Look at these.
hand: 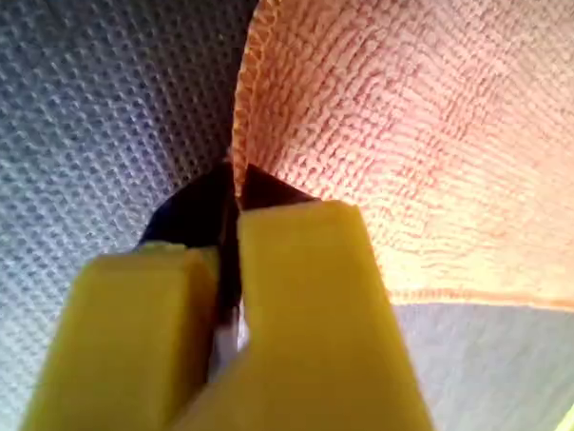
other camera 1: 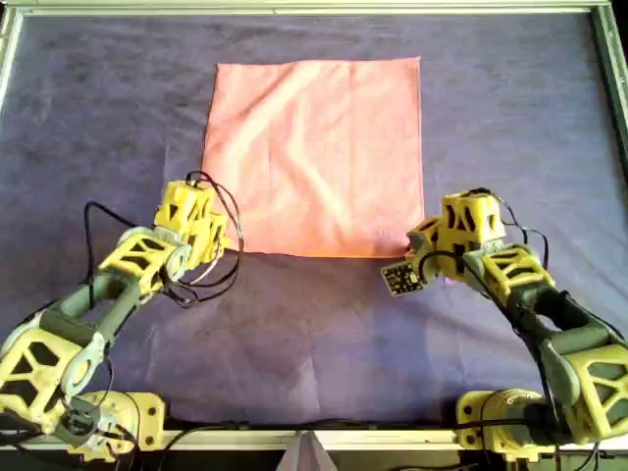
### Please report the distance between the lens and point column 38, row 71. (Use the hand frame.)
8.7 centimetres

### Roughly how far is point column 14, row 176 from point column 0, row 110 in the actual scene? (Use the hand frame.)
1.3 centimetres

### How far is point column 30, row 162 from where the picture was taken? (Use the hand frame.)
9.6 centimetres

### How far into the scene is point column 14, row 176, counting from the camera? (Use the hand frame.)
9.5 centimetres

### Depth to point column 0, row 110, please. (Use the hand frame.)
8.9 centimetres

